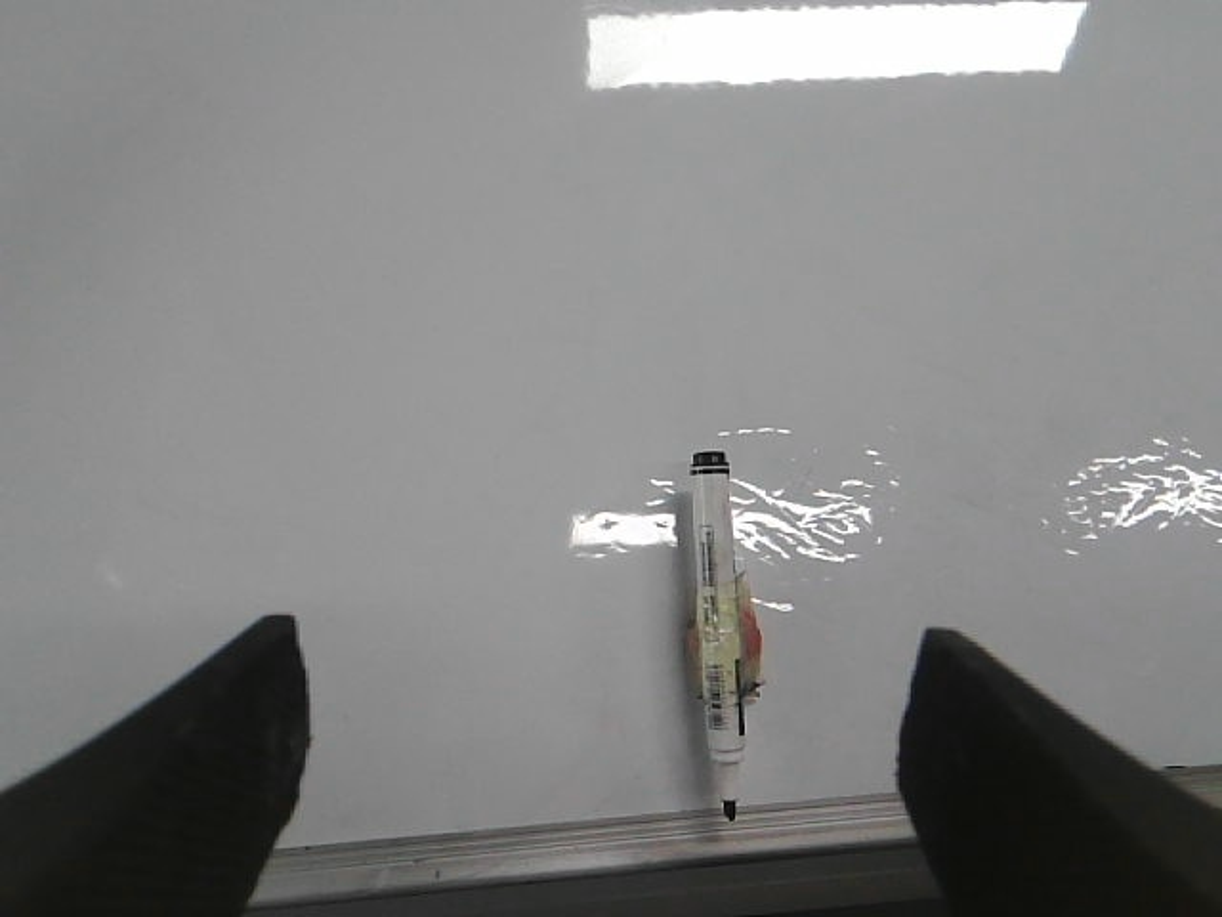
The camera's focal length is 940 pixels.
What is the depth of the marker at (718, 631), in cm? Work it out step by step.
Real size ≈ 13.8 cm
Edges: (705, 451), (733, 821)
Size in the image = √((733 - 705)² + (821 - 451)²) = 371 px
Distance = focal length × real size / size in the image = 940 × 13.8 / 371 = 35.0 cm
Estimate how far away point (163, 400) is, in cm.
37.8
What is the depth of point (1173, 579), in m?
0.405
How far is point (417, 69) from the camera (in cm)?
41.4
